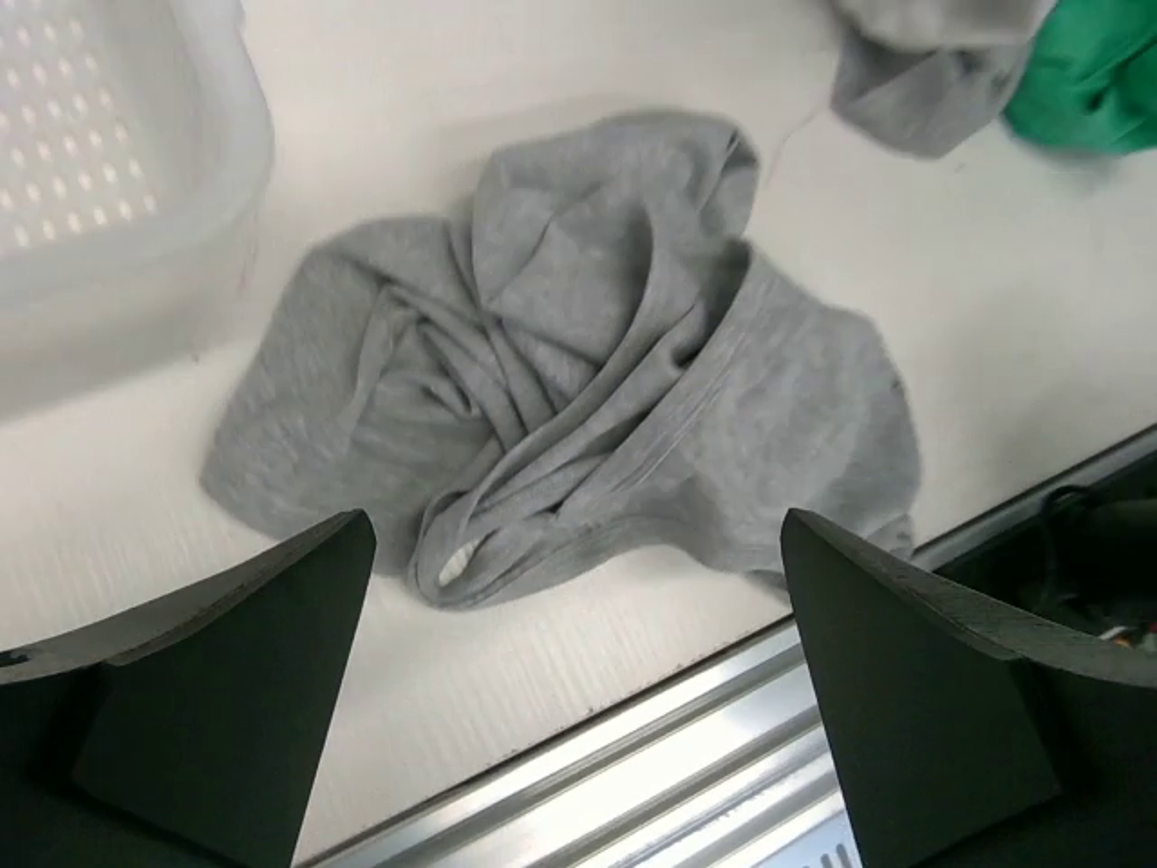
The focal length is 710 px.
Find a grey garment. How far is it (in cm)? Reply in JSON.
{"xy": [552, 380], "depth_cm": 27.9}
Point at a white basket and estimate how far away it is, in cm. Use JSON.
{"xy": [134, 116], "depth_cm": 28.7}
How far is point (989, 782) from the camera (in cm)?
7.5
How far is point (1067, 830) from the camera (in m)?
0.066
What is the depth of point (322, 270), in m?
0.299
